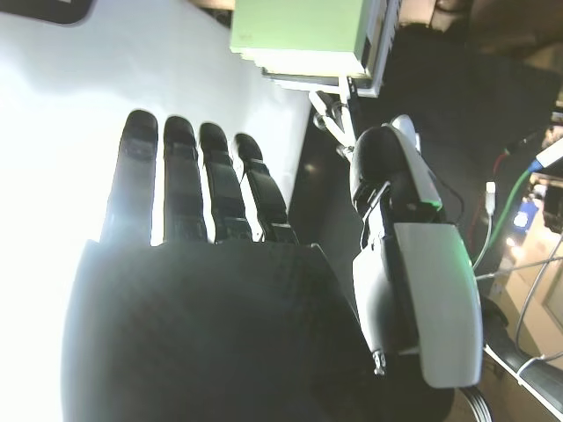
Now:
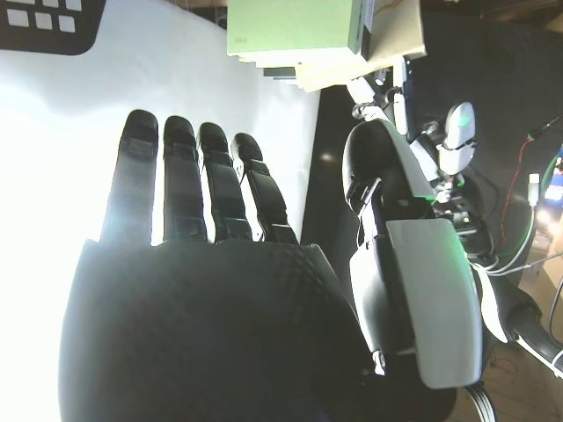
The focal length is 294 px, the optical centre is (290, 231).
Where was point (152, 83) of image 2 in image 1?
[145, 71]
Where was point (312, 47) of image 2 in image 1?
[318, 49]
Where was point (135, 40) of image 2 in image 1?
[131, 24]
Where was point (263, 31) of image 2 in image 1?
[268, 28]
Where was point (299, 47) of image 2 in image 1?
[304, 48]
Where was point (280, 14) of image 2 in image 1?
[287, 14]
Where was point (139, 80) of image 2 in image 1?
[132, 65]
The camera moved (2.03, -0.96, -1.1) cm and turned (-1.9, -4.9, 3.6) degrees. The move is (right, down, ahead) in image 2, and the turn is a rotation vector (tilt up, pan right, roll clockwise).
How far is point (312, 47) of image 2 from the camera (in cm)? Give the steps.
In image 1: (318, 49)
Lens distortion: small
Corrected for the turn = (318, 49) rotated by (1.9, 4.9, -3.6) degrees = (332, 31)
Disparity in x = 332 − 312 = 20 px
Pixels from centre = 332 − 290 = 42 px
Depth = (focal length × move right − pixels from centre × move ahead) / disparity = (294 × 2.03 − 42 × (-1.1)) / 20 = (596.82 − (-46.2)) / 20 = 643.02 / 20 = 32.2 cm
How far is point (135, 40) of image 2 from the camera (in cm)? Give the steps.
In image 1: (131, 24)
Lens distortion: too large to triangulate
Depth by eye ≈ 40.1 cm
